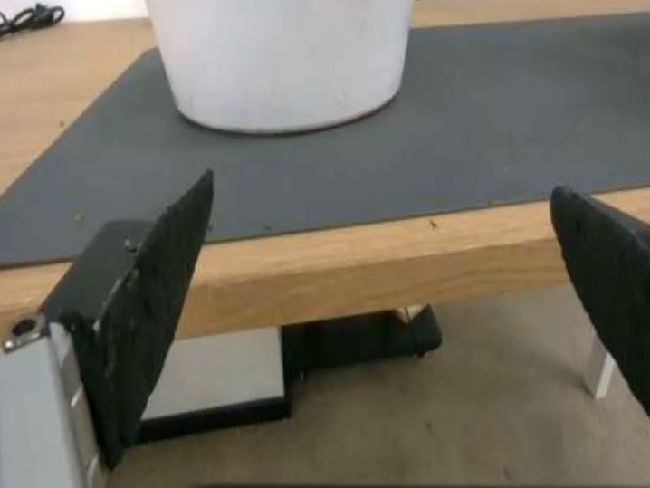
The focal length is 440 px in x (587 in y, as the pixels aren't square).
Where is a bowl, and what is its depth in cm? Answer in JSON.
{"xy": [280, 27], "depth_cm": 27.8}
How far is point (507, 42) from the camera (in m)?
0.509
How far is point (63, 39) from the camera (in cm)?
63.8
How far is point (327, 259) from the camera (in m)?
0.207
